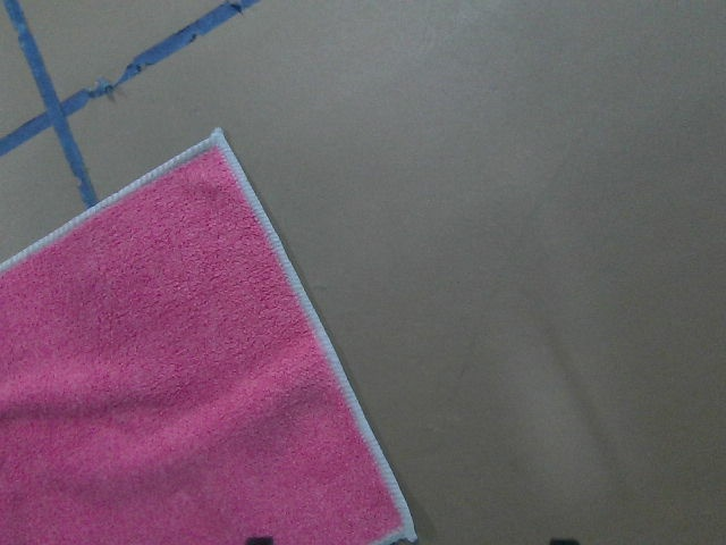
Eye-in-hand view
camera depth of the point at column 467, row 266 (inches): 10.6
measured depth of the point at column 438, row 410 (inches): 10.6
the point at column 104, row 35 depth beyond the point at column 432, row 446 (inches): 1.8
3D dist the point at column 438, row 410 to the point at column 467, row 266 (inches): 3.0
